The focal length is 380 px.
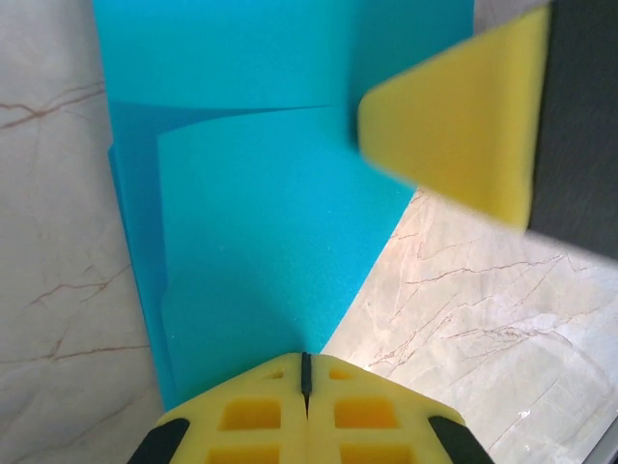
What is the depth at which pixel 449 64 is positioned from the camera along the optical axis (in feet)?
0.208

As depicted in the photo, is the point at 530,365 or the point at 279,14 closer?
the point at 279,14

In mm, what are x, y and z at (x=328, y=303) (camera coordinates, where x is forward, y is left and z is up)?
(95, -6, -17)

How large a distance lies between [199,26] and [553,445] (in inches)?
10.22

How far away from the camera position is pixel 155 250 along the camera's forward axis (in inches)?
2.71

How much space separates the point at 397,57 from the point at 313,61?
0.026 meters

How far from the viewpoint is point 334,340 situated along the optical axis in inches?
3.94

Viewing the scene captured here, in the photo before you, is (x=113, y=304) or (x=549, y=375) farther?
(x=549, y=375)

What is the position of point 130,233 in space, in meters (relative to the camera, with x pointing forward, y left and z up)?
(0.066, 0.030, 0.000)

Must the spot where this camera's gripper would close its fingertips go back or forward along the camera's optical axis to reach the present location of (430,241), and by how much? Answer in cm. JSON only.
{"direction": "forward", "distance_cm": 2.1}

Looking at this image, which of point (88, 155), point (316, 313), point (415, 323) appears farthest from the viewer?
point (415, 323)

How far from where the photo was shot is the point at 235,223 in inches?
2.99

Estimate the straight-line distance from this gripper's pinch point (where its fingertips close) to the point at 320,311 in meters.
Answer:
0.016

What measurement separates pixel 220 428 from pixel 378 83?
80 millimetres

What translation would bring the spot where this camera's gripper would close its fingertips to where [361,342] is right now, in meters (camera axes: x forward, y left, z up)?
(0.013, -0.015, 0.005)

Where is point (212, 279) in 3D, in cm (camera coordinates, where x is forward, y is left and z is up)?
(7.6, 1.8, -0.9)

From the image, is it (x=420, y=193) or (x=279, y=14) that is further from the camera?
(x=420, y=193)

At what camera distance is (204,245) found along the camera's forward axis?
0.241 feet

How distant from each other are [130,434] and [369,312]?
6.4 centimetres

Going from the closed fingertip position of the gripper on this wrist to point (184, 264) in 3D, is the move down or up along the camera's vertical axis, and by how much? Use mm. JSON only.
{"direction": "up", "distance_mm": 29}

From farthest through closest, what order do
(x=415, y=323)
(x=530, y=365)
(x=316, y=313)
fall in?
(x=530, y=365)
(x=415, y=323)
(x=316, y=313)

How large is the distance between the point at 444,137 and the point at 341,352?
0.204ft

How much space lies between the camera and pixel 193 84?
67mm

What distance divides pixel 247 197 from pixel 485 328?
11.2 centimetres

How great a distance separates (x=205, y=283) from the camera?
75mm

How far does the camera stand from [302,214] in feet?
0.278

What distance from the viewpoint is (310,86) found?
80 millimetres
